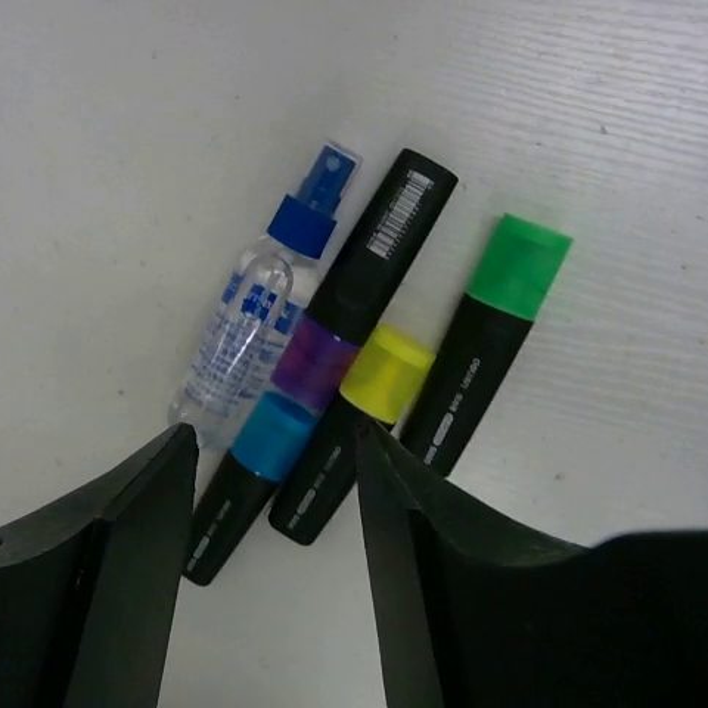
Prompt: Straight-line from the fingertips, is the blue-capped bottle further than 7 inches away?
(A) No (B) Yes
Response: (A)

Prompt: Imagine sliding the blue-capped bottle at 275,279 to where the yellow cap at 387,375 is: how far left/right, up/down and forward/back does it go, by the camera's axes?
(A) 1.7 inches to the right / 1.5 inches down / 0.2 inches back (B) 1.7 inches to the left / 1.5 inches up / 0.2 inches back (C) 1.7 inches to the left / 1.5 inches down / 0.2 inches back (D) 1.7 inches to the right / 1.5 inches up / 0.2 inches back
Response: (A)

